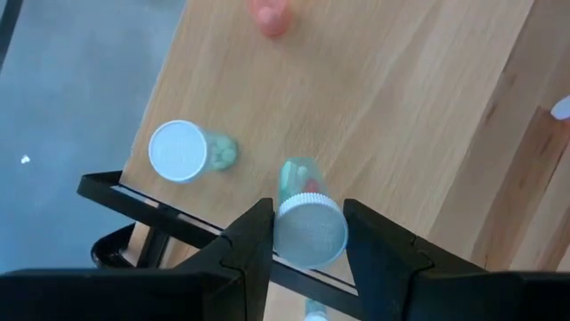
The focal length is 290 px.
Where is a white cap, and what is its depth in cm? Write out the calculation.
Pixel: (312, 226)
Edges: (310, 193), (310, 267)
Size in pixels = 267 - 193 = 74 px
True size ≈ 2.5 cm
Distance = focal length * true size / size in pixels = 290 * 2.5 / 74 = 9.8 cm
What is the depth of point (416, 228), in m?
0.17
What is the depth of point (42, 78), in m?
1.28
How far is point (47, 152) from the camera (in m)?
1.30
